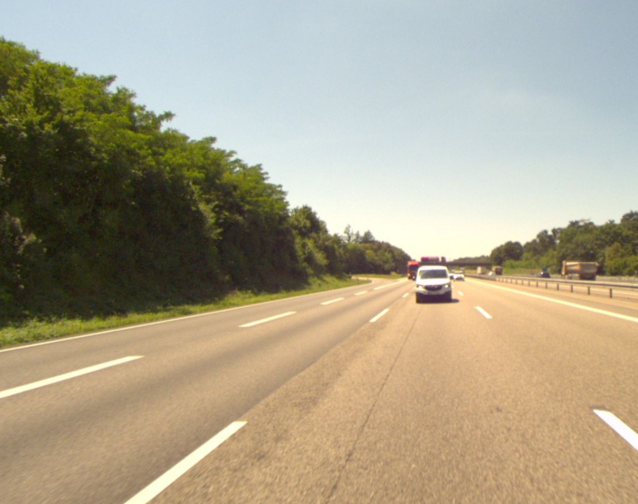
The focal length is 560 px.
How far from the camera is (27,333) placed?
17635 mm

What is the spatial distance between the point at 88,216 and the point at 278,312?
1182 cm

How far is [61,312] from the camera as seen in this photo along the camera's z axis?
2162 cm

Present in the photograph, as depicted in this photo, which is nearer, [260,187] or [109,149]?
[109,149]

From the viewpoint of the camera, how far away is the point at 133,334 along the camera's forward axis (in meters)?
17.6

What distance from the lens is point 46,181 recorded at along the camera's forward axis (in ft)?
87.6

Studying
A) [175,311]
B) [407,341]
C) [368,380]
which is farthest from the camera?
[175,311]

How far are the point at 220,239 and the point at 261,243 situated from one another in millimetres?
8330

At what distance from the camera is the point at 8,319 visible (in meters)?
19.4

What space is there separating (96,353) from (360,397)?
792 cm

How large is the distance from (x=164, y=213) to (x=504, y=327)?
885 inches

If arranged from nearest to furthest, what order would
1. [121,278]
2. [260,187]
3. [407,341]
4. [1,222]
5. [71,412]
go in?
[71,412]
[407,341]
[1,222]
[121,278]
[260,187]

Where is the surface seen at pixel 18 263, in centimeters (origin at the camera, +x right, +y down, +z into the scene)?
(-948, 44, 2082)

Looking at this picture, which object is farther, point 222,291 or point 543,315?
point 222,291

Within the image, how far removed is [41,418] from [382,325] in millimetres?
10976

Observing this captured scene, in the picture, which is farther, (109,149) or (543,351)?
(109,149)

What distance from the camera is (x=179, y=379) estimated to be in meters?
9.52

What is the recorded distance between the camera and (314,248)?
75560 mm

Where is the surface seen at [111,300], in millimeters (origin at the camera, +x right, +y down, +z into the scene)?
(-8214, 2072, 25435)

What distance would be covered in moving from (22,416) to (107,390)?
1.41m

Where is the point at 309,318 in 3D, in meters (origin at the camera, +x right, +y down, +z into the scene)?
(-0.13, 2.45, 20.72)

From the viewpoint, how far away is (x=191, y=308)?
1088 inches

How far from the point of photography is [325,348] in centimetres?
1246
